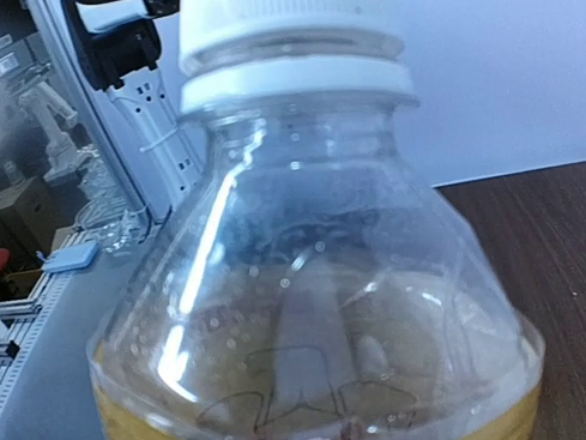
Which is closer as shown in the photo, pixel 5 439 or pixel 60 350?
pixel 5 439

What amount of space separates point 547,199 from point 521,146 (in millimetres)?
140

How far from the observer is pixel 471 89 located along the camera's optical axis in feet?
1.957

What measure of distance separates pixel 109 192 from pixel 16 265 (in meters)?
1.801

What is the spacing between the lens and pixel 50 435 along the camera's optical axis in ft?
1.514

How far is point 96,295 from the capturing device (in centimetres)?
69.6

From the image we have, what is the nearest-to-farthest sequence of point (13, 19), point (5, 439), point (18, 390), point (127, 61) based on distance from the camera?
1. point (127, 61)
2. point (5, 439)
3. point (18, 390)
4. point (13, 19)

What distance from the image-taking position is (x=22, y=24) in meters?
0.620

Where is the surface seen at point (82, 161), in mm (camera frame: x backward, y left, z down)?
(-1221, 701, -195)

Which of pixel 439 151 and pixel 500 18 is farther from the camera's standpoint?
pixel 439 151

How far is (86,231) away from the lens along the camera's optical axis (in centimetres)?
90.5

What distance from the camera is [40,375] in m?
0.565

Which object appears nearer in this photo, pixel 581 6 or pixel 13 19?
pixel 581 6

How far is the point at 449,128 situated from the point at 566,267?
0.307 metres

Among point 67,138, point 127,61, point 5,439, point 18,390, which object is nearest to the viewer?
point 127,61

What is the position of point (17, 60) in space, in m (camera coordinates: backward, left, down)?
(-2.943, 2.533, -1.453)

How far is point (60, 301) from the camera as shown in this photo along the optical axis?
0.716 metres

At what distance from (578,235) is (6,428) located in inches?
36.41

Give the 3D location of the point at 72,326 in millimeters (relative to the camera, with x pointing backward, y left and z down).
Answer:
(-643, 399, 189)

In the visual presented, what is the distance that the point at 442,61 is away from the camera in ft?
1.887

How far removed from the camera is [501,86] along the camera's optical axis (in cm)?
58.6

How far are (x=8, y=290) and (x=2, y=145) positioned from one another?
69.47 inches

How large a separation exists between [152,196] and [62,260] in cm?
27.4
